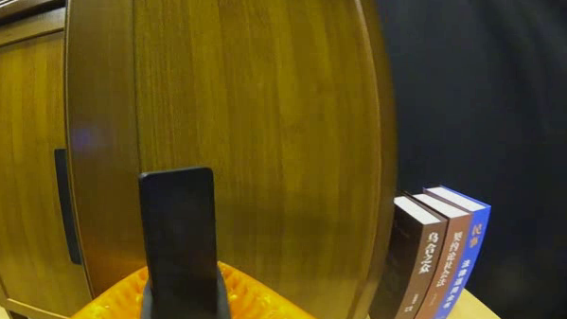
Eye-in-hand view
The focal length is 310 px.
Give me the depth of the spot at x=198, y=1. 0.107 metres
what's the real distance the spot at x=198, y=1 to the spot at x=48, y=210 0.155 metres
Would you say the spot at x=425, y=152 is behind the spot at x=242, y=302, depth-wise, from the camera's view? yes
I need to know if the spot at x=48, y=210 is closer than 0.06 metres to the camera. no
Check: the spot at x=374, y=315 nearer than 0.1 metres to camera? no
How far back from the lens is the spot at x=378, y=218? 0.179 metres
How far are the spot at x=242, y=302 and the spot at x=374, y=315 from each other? 0.190 metres
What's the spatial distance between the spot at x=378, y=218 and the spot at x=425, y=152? 0.294 metres
